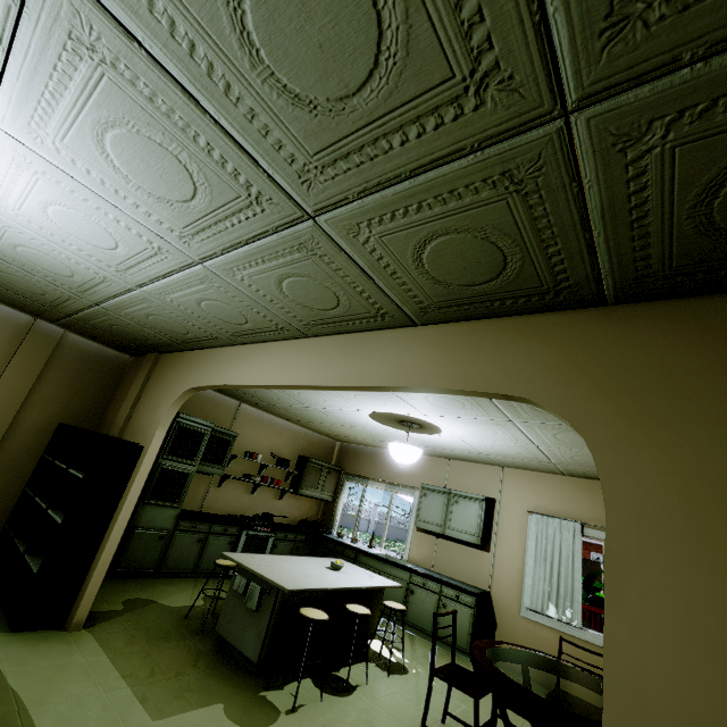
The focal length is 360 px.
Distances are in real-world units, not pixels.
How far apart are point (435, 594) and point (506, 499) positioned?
6.20 ft

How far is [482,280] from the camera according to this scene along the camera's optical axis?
68.1 inches

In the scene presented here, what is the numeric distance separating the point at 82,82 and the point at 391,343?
183 cm

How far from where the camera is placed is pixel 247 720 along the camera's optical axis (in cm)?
272

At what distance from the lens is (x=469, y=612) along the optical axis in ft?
17.3

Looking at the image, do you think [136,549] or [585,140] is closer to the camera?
[585,140]

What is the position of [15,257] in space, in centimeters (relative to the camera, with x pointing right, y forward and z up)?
(-275, 287, 84)

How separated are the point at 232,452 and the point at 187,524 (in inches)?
56.3

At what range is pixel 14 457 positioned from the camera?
4.39 meters

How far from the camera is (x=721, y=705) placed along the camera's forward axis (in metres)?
1.04

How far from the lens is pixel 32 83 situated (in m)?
1.31

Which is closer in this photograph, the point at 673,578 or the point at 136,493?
the point at 673,578

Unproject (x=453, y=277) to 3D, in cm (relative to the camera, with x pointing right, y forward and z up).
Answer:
(44, 176, 42)

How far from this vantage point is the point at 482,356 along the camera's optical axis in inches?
77.4

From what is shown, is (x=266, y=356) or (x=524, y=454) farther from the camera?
(x=524, y=454)

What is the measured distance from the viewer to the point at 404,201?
1.40 m

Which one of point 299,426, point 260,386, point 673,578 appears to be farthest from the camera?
point 299,426

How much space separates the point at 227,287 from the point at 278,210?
1.01 meters

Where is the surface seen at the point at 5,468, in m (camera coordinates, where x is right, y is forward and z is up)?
(-4.27, 4.33, -1.25)

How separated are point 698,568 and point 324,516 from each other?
777 cm

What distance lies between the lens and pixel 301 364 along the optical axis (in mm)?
2877

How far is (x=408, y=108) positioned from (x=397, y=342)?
56.8 inches

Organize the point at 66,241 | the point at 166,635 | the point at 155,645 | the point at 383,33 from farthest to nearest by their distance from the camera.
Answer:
the point at 166,635 → the point at 155,645 → the point at 66,241 → the point at 383,33
